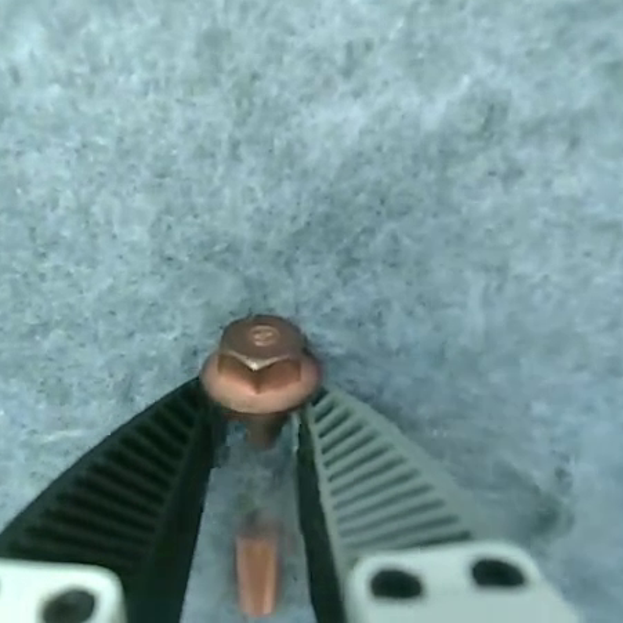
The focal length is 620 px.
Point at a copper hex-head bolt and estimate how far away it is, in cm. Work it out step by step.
Pixel: (260, 375)
Edge pixels: (225, 409), (300, 333)
Size in the image = √((300 − 225)² + (409 − 333)²) = 107 px
True size ≈ 1.8 cm
Depth = focal length × true size / size in the image = 620 × 1.8 / 107 = 10.4 cm
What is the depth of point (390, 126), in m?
0.092
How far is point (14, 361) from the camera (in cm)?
11.4
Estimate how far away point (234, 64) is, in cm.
8.9
